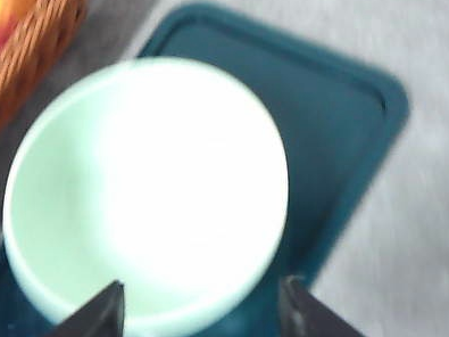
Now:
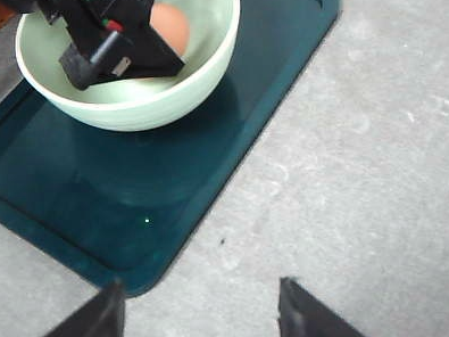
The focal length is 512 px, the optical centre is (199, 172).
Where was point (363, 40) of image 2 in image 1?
[443, 156]
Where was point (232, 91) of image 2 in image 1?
hidden
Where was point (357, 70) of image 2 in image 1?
[433, 202]
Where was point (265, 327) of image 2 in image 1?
out of view
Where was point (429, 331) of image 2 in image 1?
out of view
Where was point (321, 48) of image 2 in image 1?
[384, 168]
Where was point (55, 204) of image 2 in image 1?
out of view
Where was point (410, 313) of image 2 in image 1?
out of view
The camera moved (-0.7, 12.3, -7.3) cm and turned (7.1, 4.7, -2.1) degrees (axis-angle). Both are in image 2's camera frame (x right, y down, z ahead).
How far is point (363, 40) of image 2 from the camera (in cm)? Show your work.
Same point in image 1: (443, 156)
Lens distortion: small
Corrected for the turn = (443, 156) rotated by (-7.1, -4.7, 2.1) degrees = (394, 227)
Disparity in y = 227 - 40 = 187 px
Pixels from centre = 227 - 172 = 55 px
Depth = (focal length * move down - pixels from centre * move ahead) / disparity = (512 * 12.3 - 55 * (-7.3)) / 187 = (6297.6 - (-401.5)) / 187 = 6699.1 / 187 = 35.8 cm
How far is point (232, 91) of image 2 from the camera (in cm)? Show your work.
Same point in image 1: hidden, so can't triangulate
Estimated depth ~ 34.5 cm
